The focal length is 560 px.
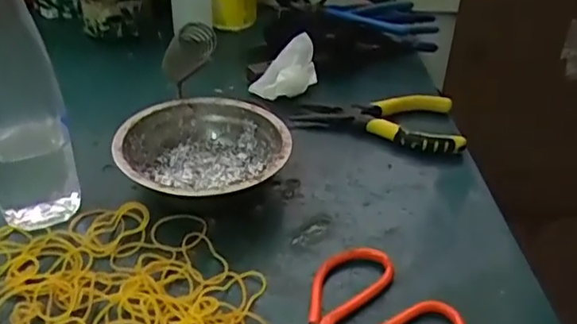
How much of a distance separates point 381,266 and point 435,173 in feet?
0.374

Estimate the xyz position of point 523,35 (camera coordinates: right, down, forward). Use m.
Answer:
(0.226, -0.122, 0.539)

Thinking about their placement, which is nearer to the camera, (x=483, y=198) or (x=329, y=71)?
(x=483, y=198)

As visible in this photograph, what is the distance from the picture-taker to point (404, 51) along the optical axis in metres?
0.542

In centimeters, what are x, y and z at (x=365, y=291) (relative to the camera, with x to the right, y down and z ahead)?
(4.7, 7.9, 34.2)

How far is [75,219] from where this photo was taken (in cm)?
39.0

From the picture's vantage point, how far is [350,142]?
1.555 ft

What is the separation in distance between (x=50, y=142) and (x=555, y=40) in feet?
1.698

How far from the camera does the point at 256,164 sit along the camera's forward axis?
439mm

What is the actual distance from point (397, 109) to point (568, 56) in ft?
0.939

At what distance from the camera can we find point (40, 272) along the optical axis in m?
0.349

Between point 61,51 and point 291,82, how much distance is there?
0.882 feet

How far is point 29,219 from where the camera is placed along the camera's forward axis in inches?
15.28

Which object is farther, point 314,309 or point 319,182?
point 319,182

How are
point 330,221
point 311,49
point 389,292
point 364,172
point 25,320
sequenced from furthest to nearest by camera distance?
point 311,49 → point 364,172 → point 330,221 → point 389,292 → point 25,320

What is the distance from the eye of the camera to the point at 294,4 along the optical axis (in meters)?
0.633

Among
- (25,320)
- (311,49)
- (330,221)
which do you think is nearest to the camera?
(25,320)

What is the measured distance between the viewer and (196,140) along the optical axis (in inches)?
17.85

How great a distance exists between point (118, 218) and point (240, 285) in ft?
0.342

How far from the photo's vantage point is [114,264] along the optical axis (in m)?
0.358

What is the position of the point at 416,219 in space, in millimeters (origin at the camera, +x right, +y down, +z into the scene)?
(93, 42, 408)

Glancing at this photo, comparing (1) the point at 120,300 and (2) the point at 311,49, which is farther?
(2) the point at 311,49

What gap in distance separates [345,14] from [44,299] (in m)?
0.383
